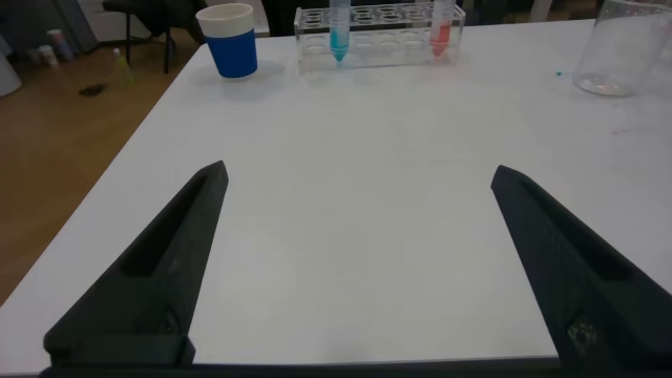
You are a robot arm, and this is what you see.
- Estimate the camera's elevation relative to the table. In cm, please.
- ~22.4 cm
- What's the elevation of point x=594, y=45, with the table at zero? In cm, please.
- ~5.6 cm
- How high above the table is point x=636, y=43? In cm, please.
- ~6.8 cm
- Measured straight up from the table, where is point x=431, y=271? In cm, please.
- ~0.0 cm
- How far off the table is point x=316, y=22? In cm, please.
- ~5.7 cm
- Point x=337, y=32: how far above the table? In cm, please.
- ~5.5 cm
